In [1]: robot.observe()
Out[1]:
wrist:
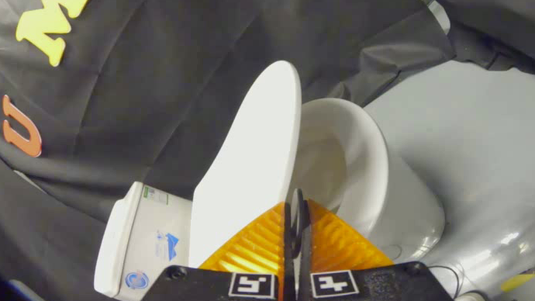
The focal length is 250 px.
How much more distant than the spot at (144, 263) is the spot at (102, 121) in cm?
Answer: 50.6 cm
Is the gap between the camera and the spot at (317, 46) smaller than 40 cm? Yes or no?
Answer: no
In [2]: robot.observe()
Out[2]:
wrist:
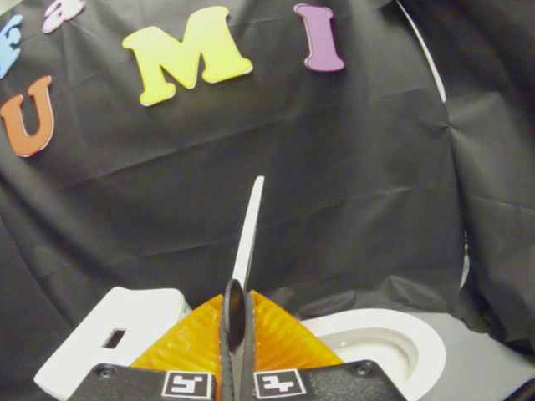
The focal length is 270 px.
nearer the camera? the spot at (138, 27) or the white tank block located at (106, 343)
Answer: the white tank block located at (106, 343)
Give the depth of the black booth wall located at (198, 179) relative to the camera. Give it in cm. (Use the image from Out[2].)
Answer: 91.5 cm
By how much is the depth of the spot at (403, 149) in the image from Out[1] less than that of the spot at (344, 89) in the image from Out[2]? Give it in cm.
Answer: 14.6 cm
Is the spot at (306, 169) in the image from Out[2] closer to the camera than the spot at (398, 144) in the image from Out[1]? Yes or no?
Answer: no
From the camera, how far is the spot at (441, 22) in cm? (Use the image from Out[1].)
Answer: 72.3 cm
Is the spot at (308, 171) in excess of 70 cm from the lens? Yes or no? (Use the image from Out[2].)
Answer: yes
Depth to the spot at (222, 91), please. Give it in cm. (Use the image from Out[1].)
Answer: 92.2 cm
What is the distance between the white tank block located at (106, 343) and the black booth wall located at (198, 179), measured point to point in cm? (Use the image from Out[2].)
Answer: 68.6 cm
